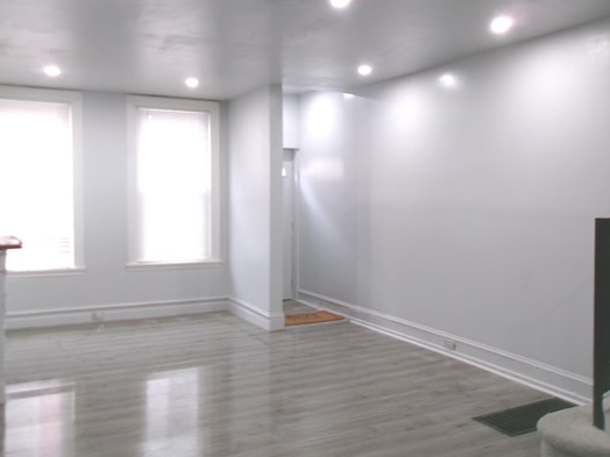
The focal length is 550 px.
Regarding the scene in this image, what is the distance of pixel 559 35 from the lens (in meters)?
4.11

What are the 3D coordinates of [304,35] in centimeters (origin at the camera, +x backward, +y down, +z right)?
(-417, -148, -1)

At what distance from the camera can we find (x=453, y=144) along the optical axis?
5089mm

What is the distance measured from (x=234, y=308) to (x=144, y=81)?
9.77ft

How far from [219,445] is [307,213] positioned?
14.8ft

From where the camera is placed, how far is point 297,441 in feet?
11.2

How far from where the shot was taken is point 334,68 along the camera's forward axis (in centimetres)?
530

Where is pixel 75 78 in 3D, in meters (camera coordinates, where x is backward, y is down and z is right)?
(-5.63, -1.58, -2.42)

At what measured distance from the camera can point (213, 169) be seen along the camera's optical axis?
7.08 metres

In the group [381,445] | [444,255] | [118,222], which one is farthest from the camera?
[118,222]

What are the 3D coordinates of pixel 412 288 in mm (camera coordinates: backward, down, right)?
(-5672, 618, 1099)

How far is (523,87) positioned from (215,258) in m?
4.28

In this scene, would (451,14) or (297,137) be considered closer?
(451,14)

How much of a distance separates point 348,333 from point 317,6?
3658mm

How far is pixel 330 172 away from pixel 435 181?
194cm

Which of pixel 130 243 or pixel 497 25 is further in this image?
pixel 130 243

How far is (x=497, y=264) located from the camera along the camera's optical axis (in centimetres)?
471

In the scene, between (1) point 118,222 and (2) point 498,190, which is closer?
(2) point 498,190

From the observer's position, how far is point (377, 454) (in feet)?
10.7

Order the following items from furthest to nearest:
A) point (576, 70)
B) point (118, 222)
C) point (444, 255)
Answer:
point (118, 222), point (444, 255), point (576, 70)

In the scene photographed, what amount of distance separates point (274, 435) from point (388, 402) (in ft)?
3.21

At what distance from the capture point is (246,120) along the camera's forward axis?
6.58m

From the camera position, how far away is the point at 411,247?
567cm
